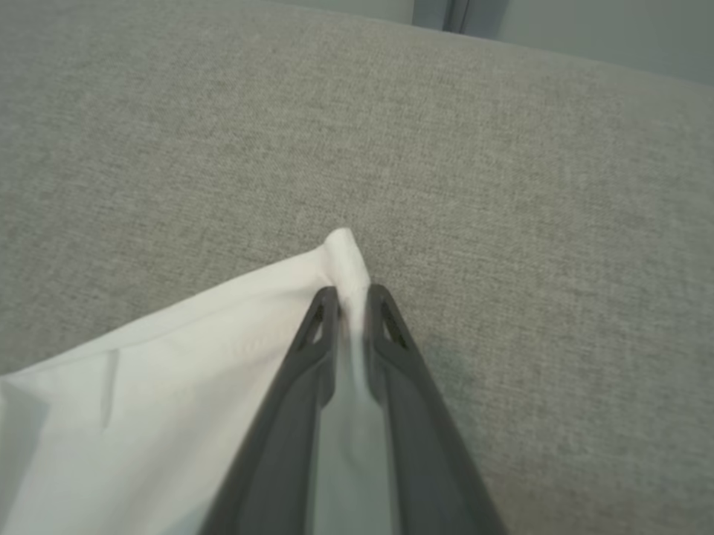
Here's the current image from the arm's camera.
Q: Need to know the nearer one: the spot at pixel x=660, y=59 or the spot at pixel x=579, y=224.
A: It looks like the spot at pixel x=579, y=224 is nearer.
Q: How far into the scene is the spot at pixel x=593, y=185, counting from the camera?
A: That's 12 cm.
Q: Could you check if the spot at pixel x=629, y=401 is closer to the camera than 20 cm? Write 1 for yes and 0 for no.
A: 1
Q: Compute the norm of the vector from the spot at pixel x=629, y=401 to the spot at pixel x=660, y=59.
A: About 53 cm.
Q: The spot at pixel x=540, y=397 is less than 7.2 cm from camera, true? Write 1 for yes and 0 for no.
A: 0
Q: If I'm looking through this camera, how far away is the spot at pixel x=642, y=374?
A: Close to 10 cm.
